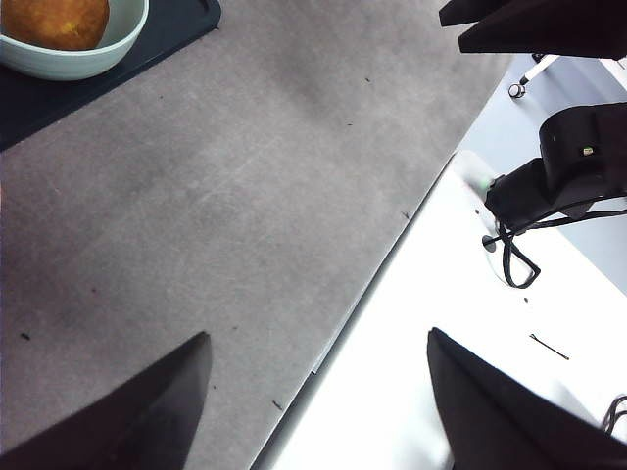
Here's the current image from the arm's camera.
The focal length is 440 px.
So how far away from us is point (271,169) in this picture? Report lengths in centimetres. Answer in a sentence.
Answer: Along the camera's viewing axis, point (271,169) is 37.8 centimetres out.
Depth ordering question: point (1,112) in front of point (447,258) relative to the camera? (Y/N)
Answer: Y
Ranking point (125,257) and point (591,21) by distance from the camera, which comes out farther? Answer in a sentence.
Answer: Comparing point (591,21) and point (125,257), the more distant object is point (125,257).
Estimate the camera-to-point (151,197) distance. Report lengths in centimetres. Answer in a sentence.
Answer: From where the picture was taken, point (151,197) is about 31.8 centimetres away.
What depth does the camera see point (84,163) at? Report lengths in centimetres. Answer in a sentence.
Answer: Point (84,163) is at a depth of 30.5 centimetres.
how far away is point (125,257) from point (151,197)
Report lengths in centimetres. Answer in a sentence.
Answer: The 3D distance between point (151,197) and point (125,257) comes to 4.8 centimetres.
